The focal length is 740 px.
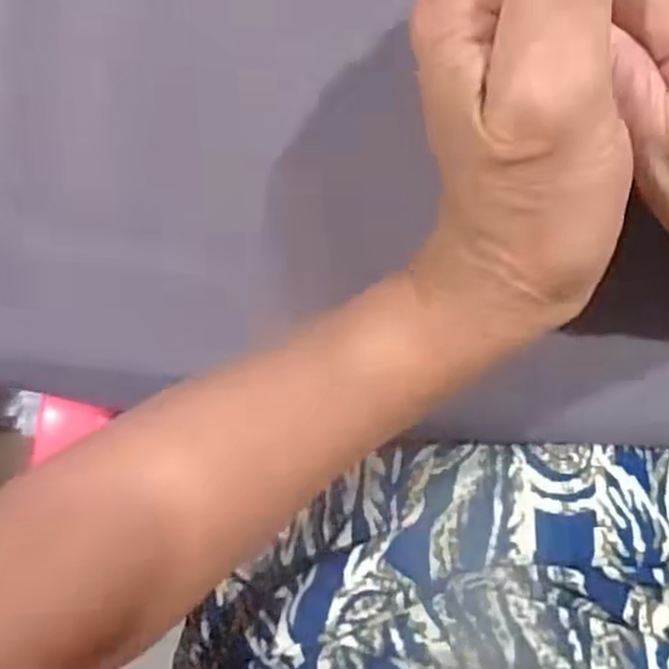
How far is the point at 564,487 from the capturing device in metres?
0.267

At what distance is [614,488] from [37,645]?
0.193 m

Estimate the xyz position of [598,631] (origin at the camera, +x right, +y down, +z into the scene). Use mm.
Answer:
(80, 88, 222)

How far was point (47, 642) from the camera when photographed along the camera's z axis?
241mm

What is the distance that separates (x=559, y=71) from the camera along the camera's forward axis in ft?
0.489

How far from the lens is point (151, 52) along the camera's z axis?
593 millimetres

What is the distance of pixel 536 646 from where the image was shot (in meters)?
0.230

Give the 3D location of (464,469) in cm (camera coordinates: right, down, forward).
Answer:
(5.0, 5.0, 28.1)

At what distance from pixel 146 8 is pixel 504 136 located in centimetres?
50.7

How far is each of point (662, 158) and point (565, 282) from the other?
1.49 inches

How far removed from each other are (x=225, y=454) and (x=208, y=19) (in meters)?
0.501

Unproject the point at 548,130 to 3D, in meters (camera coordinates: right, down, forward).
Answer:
(0.046, -0.044, 0.152)

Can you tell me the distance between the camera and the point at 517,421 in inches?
10.62

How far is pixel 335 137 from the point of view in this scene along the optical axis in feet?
0.835

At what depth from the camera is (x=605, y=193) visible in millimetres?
160

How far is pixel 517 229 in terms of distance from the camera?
17.0 cm
